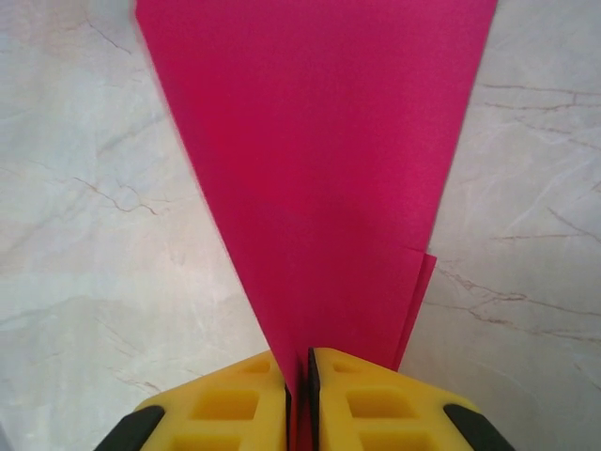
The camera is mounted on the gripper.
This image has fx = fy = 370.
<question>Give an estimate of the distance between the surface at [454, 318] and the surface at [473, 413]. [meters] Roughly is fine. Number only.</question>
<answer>0.03</answer>
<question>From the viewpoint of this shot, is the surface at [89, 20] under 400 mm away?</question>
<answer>yes</answer>
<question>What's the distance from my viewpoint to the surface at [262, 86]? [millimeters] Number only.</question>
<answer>120</answer>
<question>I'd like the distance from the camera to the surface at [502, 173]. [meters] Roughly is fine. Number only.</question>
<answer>0.08</answer>
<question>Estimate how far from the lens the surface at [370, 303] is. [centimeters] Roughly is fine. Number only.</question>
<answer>9</answer>
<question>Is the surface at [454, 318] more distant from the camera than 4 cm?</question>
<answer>yes</answer>
